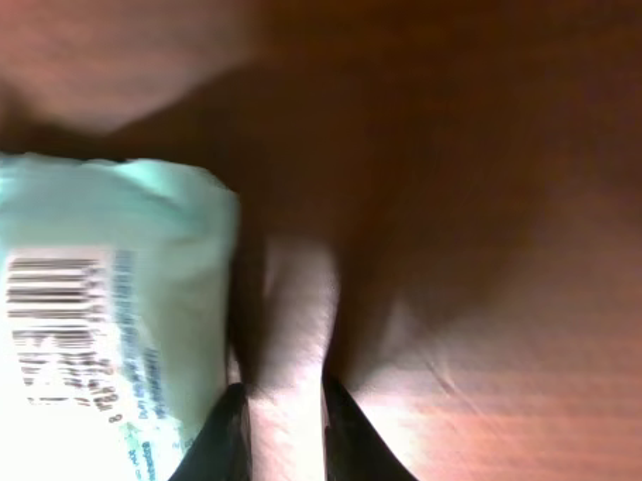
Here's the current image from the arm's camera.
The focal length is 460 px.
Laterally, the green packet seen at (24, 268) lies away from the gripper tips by four centimetres to the left.
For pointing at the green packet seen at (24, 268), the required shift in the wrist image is up.
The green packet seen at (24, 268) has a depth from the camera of seven centimetres.
